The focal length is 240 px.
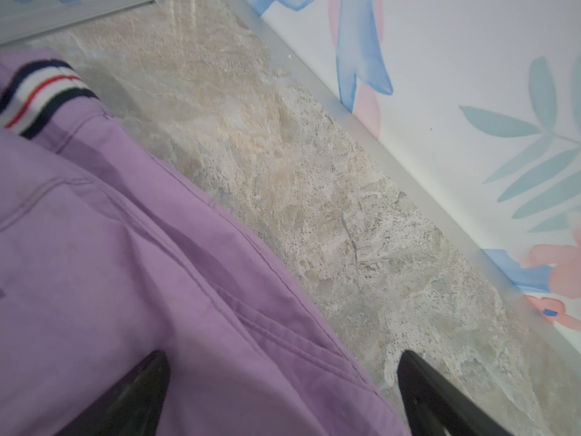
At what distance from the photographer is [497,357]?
161mm

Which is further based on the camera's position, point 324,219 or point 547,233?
point 547,233

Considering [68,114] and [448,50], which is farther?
[448,50]

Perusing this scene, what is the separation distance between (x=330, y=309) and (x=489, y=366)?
116 millimetres

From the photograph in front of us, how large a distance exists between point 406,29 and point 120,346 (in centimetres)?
22.4

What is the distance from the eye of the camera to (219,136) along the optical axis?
144mm

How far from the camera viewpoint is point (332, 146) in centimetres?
17.1

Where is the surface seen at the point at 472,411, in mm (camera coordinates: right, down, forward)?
(48, 47, 64)

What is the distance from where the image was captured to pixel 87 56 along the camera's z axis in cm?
13.2

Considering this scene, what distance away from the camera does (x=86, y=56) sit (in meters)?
0.131

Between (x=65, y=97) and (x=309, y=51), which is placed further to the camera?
(x=309, y=51)

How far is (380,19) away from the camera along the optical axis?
0.544 ft

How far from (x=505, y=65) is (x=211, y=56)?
6.95 inches

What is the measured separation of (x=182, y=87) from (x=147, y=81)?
1.9 cm

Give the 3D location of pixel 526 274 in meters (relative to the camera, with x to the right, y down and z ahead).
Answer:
(0.194, 0.044, 0.204)

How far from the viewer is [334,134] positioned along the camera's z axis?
17.6 cm

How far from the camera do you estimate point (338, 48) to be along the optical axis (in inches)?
7.58

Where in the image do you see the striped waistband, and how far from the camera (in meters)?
(37,98), 0.103 meters
